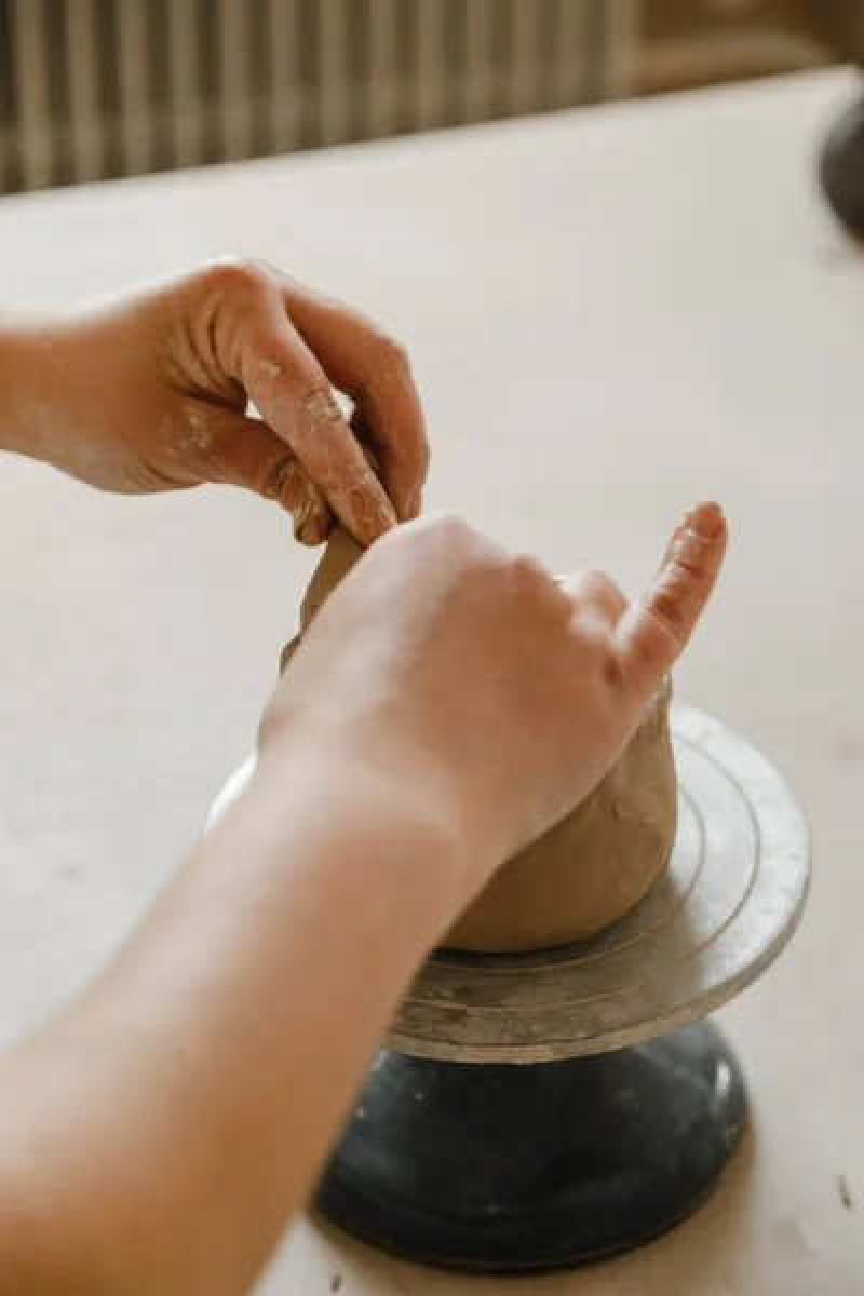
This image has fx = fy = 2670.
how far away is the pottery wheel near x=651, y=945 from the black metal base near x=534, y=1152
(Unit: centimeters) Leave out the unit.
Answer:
8.5
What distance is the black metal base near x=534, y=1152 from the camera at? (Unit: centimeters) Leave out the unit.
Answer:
84.7
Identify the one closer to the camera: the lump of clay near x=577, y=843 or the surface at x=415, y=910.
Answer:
surface at x=415, y=910
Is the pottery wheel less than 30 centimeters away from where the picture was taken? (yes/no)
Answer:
No
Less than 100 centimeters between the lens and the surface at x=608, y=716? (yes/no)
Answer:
Yes
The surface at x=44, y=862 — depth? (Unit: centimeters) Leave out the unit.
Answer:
99.1
